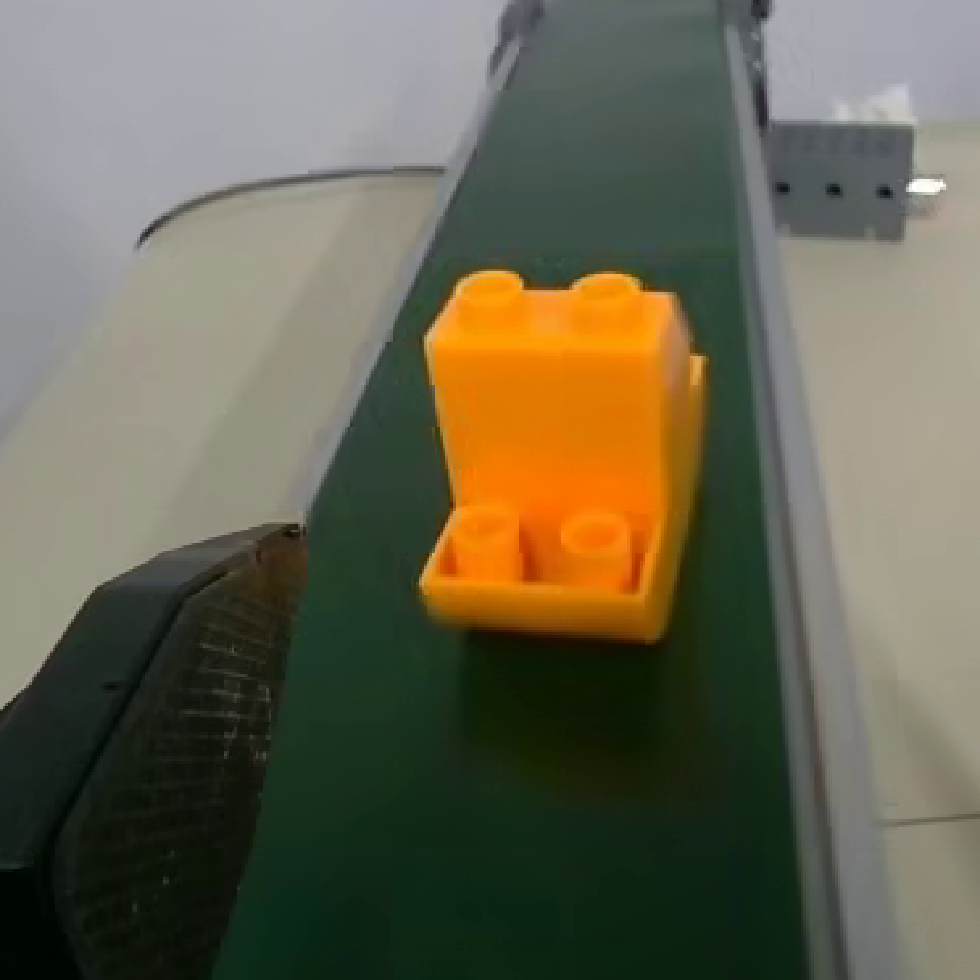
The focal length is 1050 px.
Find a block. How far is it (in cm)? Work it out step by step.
Position in the image: (562, 462)
Endpoints: (559, 637), (566, 289)
Span in pixels = √((566 - 559)² + (637 - 289)²) = 348 px
Real span ≈ 4.6 cm
Distance = focal length × real span / span in pixels = 1050 × 4.6 / 348 = 13.9 cm
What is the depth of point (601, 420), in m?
0.134
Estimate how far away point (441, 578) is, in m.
0.134
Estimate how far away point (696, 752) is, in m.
0.128
